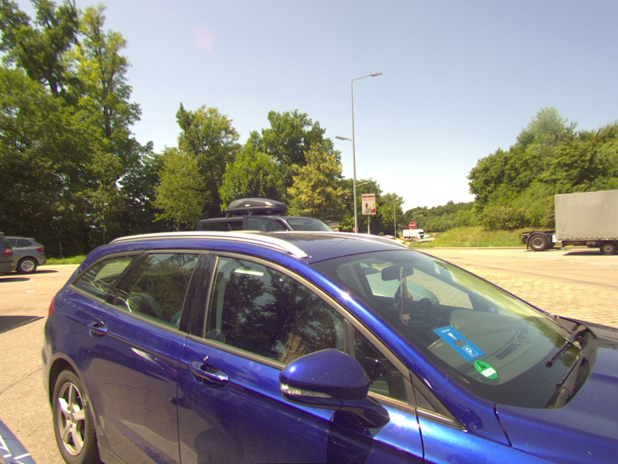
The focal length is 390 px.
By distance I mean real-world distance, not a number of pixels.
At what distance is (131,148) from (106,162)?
490 inches

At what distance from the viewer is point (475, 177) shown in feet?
164

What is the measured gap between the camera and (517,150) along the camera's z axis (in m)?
50.1

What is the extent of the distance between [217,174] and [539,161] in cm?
4008

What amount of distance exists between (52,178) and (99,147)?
5589mm

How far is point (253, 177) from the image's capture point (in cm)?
3456

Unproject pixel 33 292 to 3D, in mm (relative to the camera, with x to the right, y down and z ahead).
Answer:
(-7623, 1610, 10391)

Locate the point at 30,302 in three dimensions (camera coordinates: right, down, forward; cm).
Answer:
(-646, 159, 873)

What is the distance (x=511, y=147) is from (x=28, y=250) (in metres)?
52.1

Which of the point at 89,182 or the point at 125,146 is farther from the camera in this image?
the point at 125,146

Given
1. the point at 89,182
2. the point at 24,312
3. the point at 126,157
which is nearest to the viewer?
the point at 24,312

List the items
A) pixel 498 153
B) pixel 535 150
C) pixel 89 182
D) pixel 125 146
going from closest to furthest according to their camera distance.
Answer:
pixel 89 182
pixel 125 146
pixel 535 150
pixel 498 153

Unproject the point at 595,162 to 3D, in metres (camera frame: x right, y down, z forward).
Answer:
(26.12, -6.14, 36.14)

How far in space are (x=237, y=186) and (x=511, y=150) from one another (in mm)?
36426

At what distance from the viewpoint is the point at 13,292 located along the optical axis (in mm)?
10391

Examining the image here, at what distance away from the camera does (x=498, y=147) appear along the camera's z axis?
48738 millimetres

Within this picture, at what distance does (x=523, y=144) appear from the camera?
50.4 metres

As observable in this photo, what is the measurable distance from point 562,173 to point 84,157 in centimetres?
4197

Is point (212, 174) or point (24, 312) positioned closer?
point (24, 312)

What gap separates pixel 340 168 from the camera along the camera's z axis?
24.3 m

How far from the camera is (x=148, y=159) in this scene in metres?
47.6

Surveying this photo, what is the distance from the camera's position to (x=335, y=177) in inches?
960

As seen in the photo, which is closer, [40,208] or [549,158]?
[40,208]
